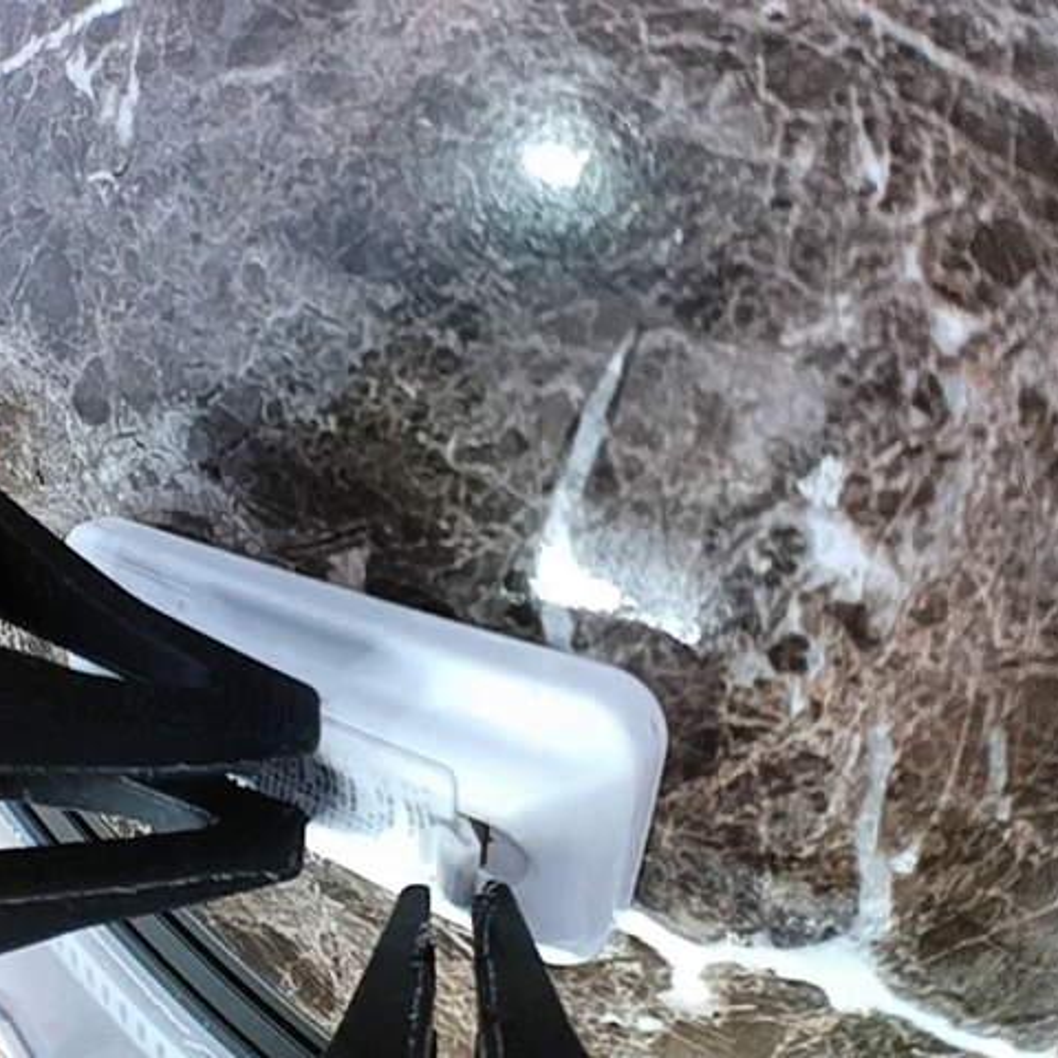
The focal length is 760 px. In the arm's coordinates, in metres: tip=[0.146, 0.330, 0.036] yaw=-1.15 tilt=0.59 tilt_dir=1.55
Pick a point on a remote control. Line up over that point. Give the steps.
Remote control: at (393, 781)
Where the gripper would land: (460, 907)
Offset right in the image: about -0.013 m
Offset up in the image: about 0.016 m
Image right, in the arm's axes = (cos(yaw), sin(yaw)) = (cos(-1.15), sin(-1.15)) = (0.408, -0.913)
Image up, in the arm's axes = (-sin(yaw), cos(yaw)) = (0.913, 0.408)
Move = offset right * image right + offset up * image up = -0.013 * (0.408, -0.913) + 0.016 * (0.913, 0.408) = (0.009, 0.018) m
Goal = tip + move = (0.146, 0.330) + (0.009, 0.018) = (0.155, 0.348) m
Distance to move = sqrt(0.009^2 + 0.018^2) = 0.02012 m
Lined up to begin with (within 0.02 m)? 0.02012 >= 0.02, so no
